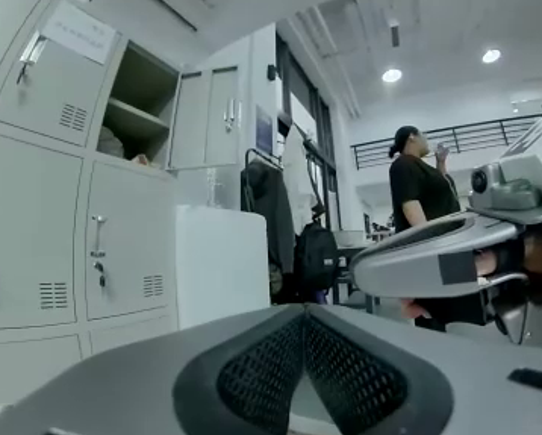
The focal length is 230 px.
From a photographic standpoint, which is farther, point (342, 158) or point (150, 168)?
point (342, 158)

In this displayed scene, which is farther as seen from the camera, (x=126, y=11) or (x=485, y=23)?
(x=485, y=23)

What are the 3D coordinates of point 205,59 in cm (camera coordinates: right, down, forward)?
(-53.3, -117.3, 149.4)

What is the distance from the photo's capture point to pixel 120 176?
1.988 ft

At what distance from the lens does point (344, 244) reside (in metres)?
2.129

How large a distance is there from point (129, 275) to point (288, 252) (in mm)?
928

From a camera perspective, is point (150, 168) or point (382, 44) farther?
point (382, 44)

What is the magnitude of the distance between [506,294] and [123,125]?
1054 millimetres

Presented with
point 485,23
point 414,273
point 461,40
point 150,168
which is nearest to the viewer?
point 414,273

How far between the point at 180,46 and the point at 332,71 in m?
4.471

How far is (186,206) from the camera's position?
77.1cm

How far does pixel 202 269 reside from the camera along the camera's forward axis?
799 mm

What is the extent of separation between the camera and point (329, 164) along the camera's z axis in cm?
494.7

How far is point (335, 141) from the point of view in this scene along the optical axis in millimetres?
5467

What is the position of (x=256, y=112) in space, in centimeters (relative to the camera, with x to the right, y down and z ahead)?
(-15.4, -99.0, 205.3)

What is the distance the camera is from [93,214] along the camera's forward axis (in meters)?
0.539

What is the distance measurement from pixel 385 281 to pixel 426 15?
5924 millimetres

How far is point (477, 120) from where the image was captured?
4.200 metres

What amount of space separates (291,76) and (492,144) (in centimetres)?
537.6

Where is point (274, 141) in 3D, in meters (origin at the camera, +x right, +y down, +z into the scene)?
(0.029, -0.787, 2.304)

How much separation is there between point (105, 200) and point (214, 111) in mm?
453

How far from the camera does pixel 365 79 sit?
198.16 inches

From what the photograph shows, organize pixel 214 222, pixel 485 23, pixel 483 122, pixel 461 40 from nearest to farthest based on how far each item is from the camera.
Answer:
1. pixel 214 222
2. pixel 485 23
3. pixel 461 40
4. pixel 483 122
